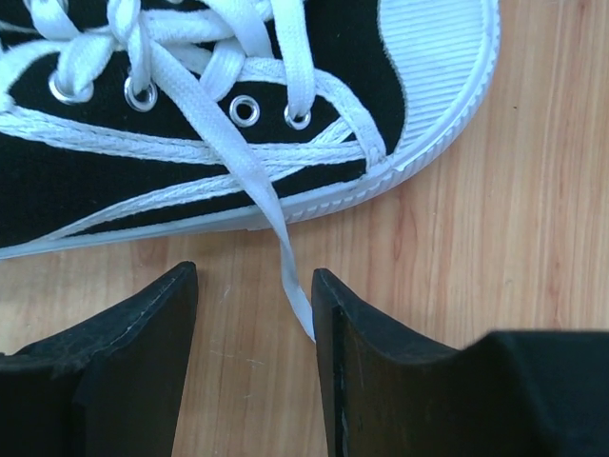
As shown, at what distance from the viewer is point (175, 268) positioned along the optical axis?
0.14 metres

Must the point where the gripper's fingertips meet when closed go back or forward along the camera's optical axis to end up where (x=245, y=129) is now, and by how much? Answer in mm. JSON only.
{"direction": "back", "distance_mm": 40}

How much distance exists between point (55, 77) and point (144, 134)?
2.1 centimetres

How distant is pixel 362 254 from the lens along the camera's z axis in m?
0.17

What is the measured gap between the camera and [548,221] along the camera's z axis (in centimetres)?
18.9

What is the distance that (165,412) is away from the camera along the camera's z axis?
0.10m

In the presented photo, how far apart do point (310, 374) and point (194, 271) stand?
0.06 m

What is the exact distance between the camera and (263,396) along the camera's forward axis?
16.0 centimetres

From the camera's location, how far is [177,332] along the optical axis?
11.1 cm

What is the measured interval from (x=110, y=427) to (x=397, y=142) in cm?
10.7

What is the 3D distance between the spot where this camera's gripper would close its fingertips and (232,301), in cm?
1.7

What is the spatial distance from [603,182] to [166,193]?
0.638 feet

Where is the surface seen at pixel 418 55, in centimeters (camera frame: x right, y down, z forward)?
(3.5, -5.4, 13.0)

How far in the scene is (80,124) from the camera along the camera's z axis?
83 mm

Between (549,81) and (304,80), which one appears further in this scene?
(549,81)

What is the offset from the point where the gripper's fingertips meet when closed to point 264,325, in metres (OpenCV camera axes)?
(0.003, 0.021, 0.012)

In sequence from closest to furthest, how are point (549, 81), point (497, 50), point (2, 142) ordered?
point (2, 142), point (497, 50), point (549, 81)

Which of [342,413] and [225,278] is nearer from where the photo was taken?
[342,413]

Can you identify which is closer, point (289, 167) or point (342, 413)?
point (342, 413)

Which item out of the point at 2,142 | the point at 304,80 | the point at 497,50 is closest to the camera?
the point at 2,142

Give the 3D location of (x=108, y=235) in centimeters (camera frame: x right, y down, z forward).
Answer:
(-5.4, 0.2, 10.9)

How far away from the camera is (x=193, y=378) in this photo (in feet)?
0.51

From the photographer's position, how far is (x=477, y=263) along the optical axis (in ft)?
0.59

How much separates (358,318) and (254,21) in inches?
3.09

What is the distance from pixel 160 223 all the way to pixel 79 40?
48 mm

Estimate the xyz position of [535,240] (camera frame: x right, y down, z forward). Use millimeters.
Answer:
(101, 5, 188)

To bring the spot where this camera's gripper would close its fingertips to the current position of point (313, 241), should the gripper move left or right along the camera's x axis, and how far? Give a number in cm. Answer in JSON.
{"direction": "right", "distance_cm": 2.2}
